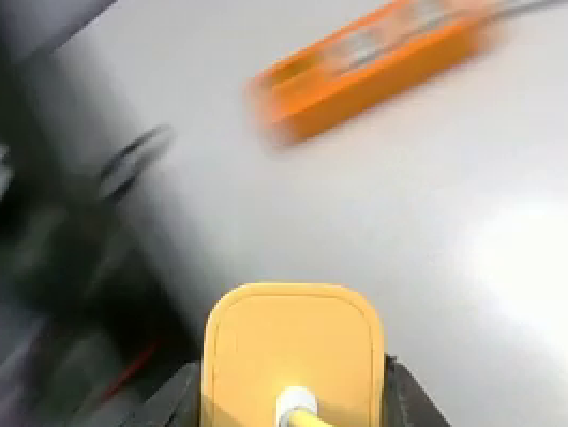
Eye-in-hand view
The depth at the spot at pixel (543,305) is 18.8 in.
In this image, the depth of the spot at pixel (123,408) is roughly 21.8 in.
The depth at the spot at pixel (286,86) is 23.4 in.
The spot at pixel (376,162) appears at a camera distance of 22.5 in.
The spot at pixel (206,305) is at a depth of 22.6 in.
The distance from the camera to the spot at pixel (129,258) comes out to 20.9 in.
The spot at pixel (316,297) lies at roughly 5.1 in from the camera.
